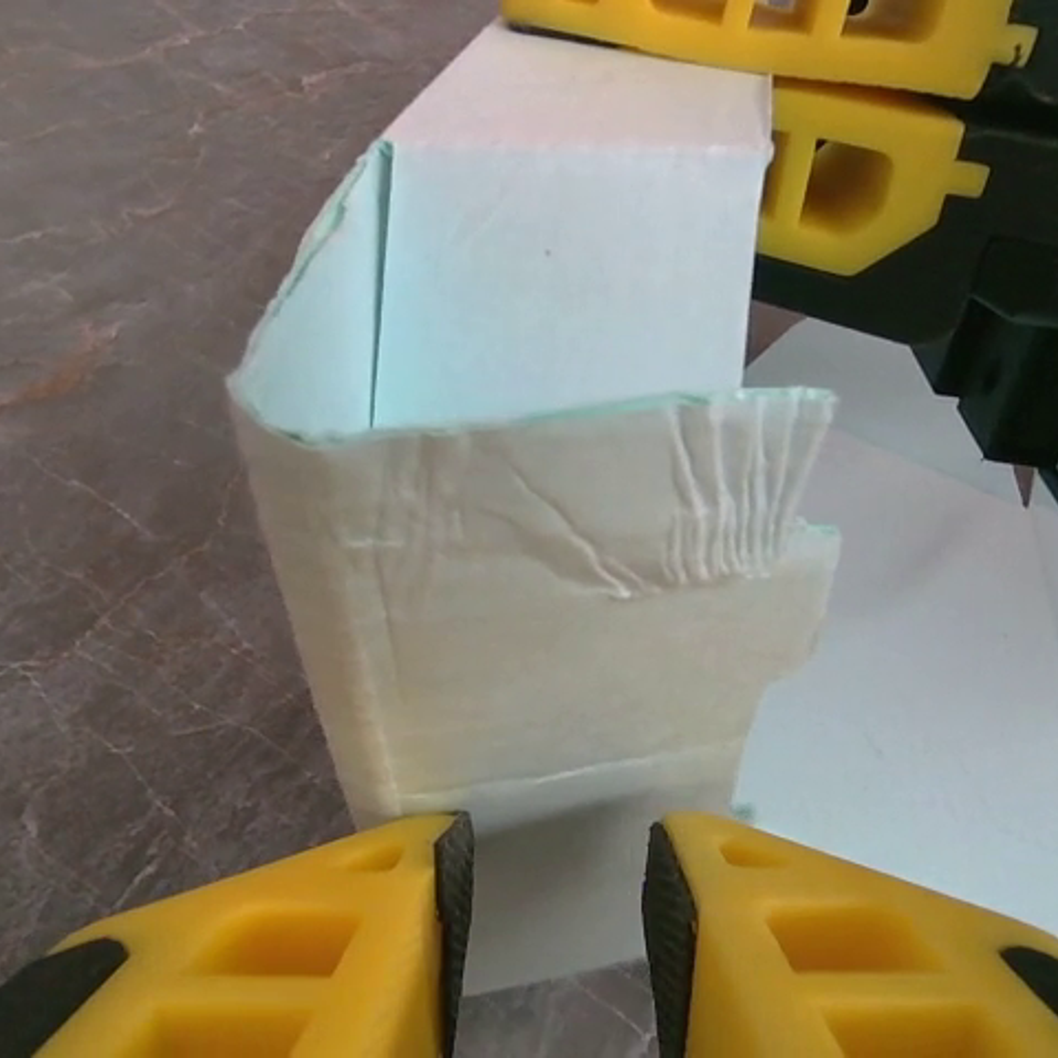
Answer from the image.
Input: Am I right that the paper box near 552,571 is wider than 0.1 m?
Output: no
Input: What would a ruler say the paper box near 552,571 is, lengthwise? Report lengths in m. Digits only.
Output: 0.112
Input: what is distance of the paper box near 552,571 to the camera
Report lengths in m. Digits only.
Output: 0.073
